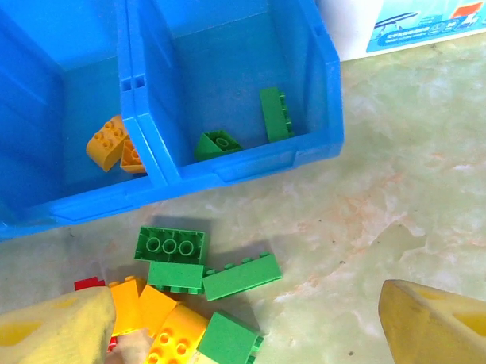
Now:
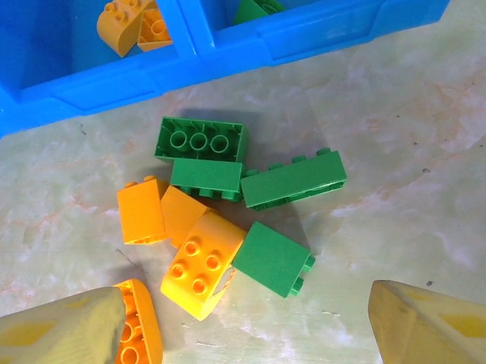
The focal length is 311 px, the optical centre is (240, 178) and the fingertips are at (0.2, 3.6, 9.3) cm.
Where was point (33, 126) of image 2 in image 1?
[28, 234]
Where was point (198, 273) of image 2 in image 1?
[170, 360]
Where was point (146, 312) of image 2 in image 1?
out of view
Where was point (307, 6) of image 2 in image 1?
[247, 151]
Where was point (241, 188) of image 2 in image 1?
[203, 285]
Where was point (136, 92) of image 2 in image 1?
[119, 207]
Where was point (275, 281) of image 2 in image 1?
[231, 360]
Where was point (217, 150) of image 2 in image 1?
[185, 253]
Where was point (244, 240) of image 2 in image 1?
[207, 328]
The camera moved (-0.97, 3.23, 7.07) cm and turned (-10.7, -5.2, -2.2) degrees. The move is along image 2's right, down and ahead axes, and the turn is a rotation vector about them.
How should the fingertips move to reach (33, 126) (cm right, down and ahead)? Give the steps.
Same point in image 1: (28, 234)
Lens distortion: small
With the camera's turn undone = (28, 234) rotated by (10.7, 5.2, 2.2) degrees = (69, 167)
Shift in y = 167 − 126 = 41 px
Pixels from centre = 167 − 178 = -11 px
Depth = (focal length × move down − pixels from centre × move ahead) ÷ shift = (311 × 3.23 − (-11) × 7.07) ÷ 41 = (1004.53 − (-77.77)) ÷ 41 = 1082.3 ÷ 41 = 26.4 cm
Right of the camera ≈ -17.9 cm
Down from the camera ≈ -4.4 cm
From the fingertips = (right, down, depth) − fingertips = (-17.9, -4.4, 26.4) − (0.2, 3.6, 9.3) = (-18.1, -8.0, 17.1) cm
Is that point where the fingertips would close? no
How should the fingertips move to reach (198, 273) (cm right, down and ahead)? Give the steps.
Same point in image 1: (170, 360)
Lens distortion: small, but there's too little parallax to triangulate reliably
Depth by eye ≈ 18.5 cm
Right of the camera = (x − centre x) × depth ÷ focal length = (198 − 240) × 18.5 ÷ 311 = -2.5 cm
Down from the camera = (y − centre y) × depth ÷ focal length = (273 − 178) × 18.5 ÷ 311 = 5.7 cm
From the fingertips = (right, down, depth) − fingertips = (-2.5, 5.7, 18.5) − (0.2, 3.6, 9.3) = (-2.7, 2.1, 9.2) cm
Is that point where the fingertips would close? no
